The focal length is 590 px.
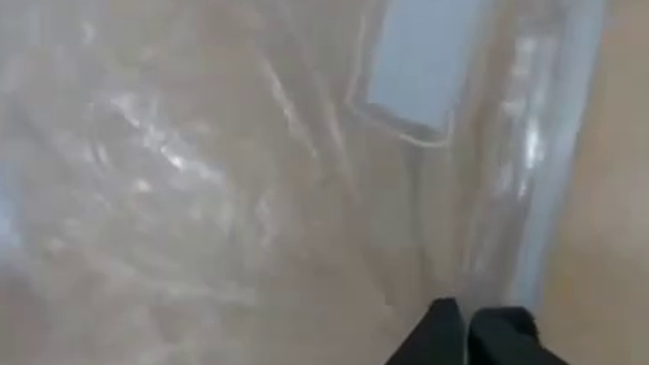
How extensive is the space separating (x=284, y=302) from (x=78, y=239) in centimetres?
4.6

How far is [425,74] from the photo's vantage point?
0.111 metres

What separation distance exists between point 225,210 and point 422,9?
55mm

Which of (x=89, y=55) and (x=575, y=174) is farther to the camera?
(x=89, y=55)

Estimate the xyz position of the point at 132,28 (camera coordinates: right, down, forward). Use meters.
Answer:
(-0.037, -0.030, 0.124)

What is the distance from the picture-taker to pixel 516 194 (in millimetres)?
107

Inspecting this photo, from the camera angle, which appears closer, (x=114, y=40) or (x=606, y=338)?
(x=606, y=338)

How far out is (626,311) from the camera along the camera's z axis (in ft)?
0.329

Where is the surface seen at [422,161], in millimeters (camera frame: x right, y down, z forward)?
(19, -4, 112)

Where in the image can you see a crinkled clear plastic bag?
[185,192]

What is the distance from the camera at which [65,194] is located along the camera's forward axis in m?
0.130

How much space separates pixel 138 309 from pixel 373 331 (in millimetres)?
50

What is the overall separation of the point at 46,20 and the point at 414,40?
0.243 feet

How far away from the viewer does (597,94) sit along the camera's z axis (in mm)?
100

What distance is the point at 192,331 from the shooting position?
0.126 metres

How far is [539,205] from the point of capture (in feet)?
0.344

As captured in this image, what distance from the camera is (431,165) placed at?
0.111 meters
